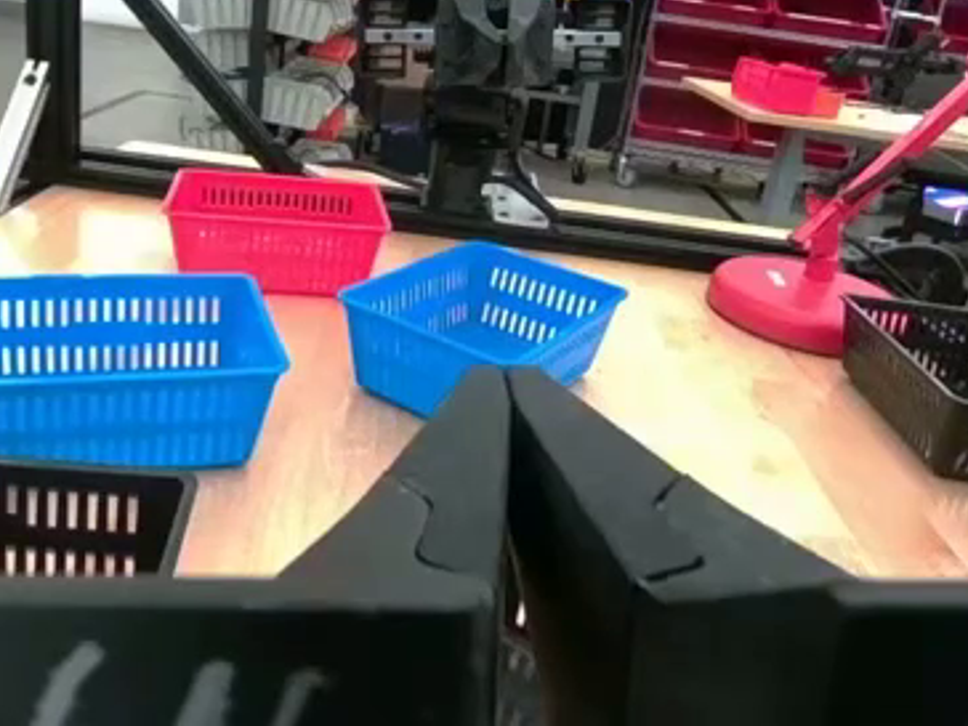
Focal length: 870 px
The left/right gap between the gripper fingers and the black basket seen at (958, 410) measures 10.6 in right.
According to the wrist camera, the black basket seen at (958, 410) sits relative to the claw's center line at 6.9 in down.
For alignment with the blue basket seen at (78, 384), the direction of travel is left.
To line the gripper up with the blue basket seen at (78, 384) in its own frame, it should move 5.8 in left and 4.5 in down.
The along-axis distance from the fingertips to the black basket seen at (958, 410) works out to 11.5 in.
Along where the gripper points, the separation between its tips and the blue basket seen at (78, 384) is 8.3 in.
